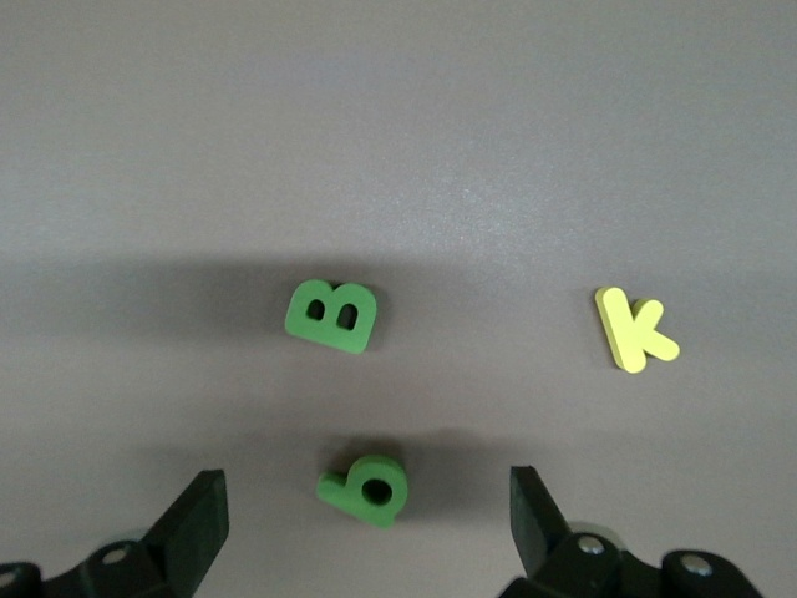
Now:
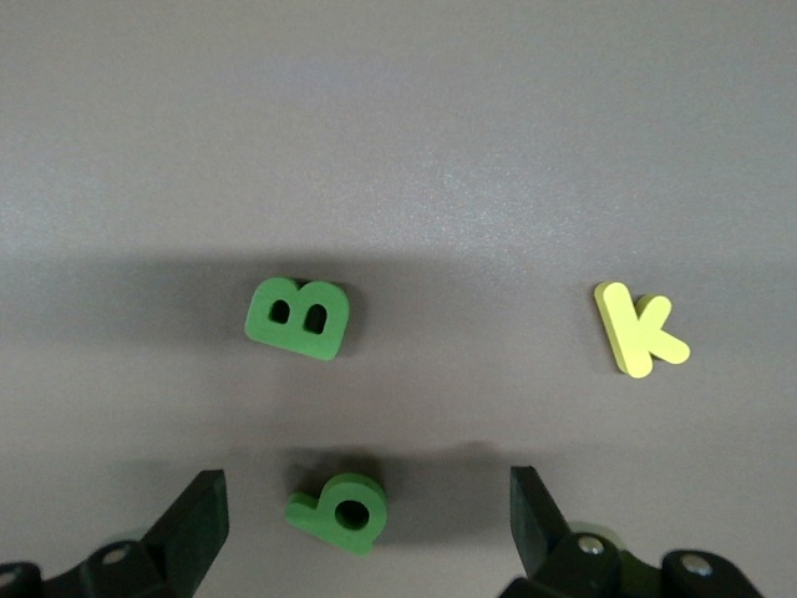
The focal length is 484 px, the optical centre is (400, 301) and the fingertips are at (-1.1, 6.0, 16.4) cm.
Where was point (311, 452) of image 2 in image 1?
[341, 435]
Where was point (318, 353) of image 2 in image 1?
[349, 347]
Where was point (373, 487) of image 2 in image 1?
[396, 468]
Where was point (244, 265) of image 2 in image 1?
[282, 268]
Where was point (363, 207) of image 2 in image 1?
[390, 218]
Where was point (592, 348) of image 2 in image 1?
[592, 345]
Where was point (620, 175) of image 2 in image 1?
[620, 191]
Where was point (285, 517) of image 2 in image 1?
[316, 493]
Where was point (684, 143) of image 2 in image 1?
[676, 164]
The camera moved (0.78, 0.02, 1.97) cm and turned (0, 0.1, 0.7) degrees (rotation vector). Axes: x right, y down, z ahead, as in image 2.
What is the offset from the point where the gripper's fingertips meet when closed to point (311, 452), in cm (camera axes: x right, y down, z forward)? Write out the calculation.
Same point in image 1: (341, 435)
Lens distortion: small
Without the rotation = (341, 435) rotated by (0, -0.1, -0.7) degrees = (342, 436)
Disparity in x = 342 - 311 = 31 px
Pixels from centre = 342 - 400 = -58 px
Depth = (focal length · move right - pixels from centre · move ahead) / disparity = (484 · 0.78 - (-58) · 1.97) / 31 = (377.52 - (-114.26)) / 31 = 491.78 / 31 = 15.9 cm
Right of the camera = (x - centre x) · depth / focal length = (311 - 400) · 15.9 / 484 = -2.9 cm
Down from the camera = (y - centre y) · depth / focal length = (452 - 301) · 15.9 / 484 = 5.0 cm
From the fingertips = (right, down, depth) - fingertips = (-2.9, 5.0, 15.9) - (-1.1, 6.0, 16.4) = (-1.8, -1.0, -0.5) cm
Between the fingers? maybe
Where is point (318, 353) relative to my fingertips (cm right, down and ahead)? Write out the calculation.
Same point in image 1: (349, 347)
Lens distortion: small
Without the rotation = (349, 347) rotated by (0, -0.1, -0.7) degrees = (349, 348)
Disparity in x = 349 - 318 = 31 px
Pixels from centre = 349 - 400 = -51 px
Depth = (focal length · move right - pixels from centre · move ahead) / disparity = (484 · 0.78 - (-51) · 1.97) / 31 = (377.52 - (-100.47)) / 31 = 477.99 / 31 = 15.4 cm
Right of the camera = (x - centre x) · depth / focal length = (318 - 400) · 15.4 / 484 = -2.6 cm
Down from the camera = (y - centre y) · depth / focal length = (353 - 301) · 15.4 / 484 = 1.7 cm
From the fingertips = (right, down, depth) - fingertips = (-2.6, 1.7, 15.4) - (-1.1, 6.0, 16.4) = (-1.5, -4.3, -1.0) cm
Between the fingers? no
